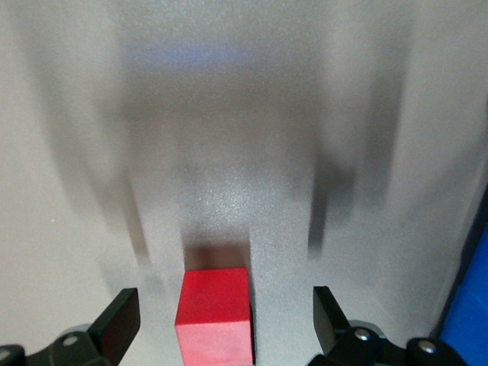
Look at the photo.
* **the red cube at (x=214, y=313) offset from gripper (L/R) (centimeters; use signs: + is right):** -0.4
